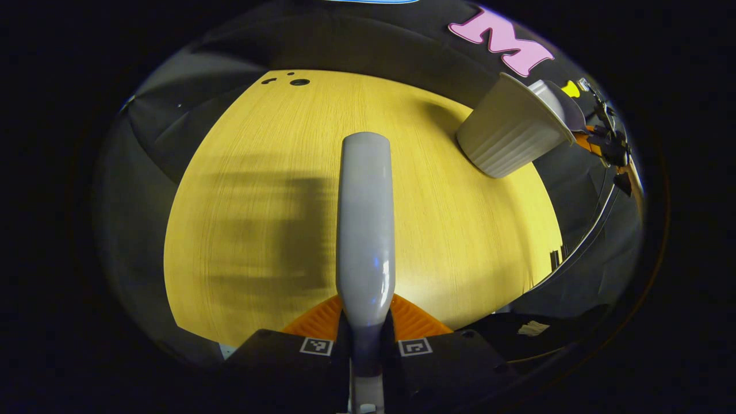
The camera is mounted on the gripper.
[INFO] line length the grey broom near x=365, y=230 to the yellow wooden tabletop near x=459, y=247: 7.5 inches.
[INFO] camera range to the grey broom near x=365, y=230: 4.0 inches.
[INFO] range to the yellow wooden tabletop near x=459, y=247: 9.1 inches.
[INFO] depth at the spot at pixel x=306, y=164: 8.5 inches.
